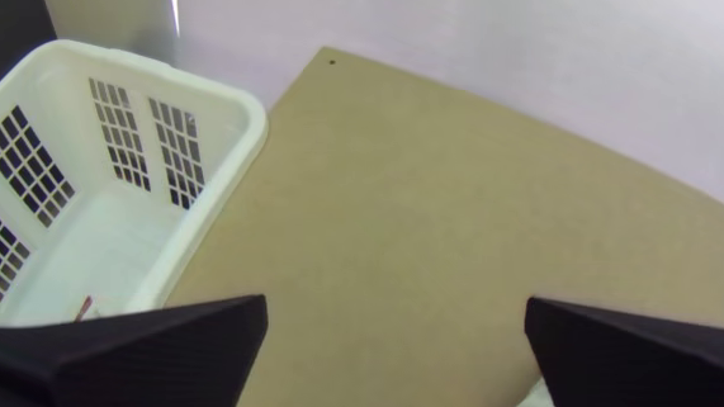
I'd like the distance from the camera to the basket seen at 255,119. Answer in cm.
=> 41.2 centimetres
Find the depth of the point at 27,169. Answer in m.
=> 0.502 metres
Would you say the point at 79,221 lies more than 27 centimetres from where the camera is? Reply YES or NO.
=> YES
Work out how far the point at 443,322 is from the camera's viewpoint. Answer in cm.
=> 32.5 centimetres
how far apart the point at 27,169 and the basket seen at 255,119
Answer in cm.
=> 40.0 centimetres
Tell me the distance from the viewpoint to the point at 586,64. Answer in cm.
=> 50.4 centimetres
